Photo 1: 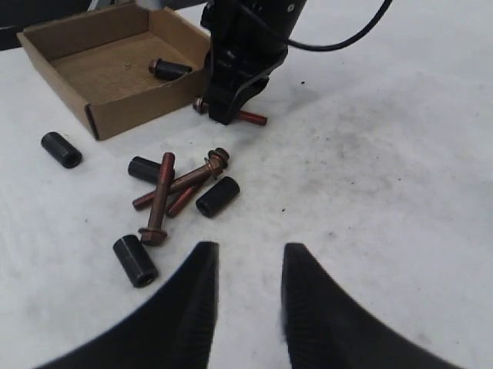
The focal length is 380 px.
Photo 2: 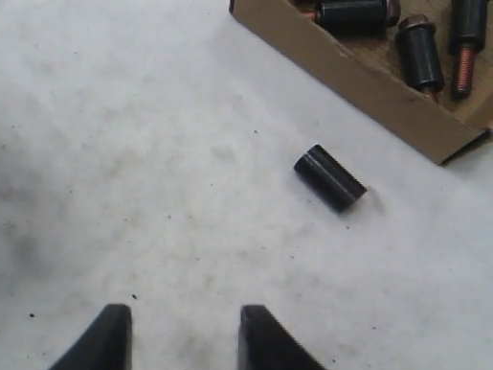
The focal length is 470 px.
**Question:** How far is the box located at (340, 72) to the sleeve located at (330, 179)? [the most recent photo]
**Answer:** 0.058 m

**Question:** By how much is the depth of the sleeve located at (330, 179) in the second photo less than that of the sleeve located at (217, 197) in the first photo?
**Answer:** 0.057 m

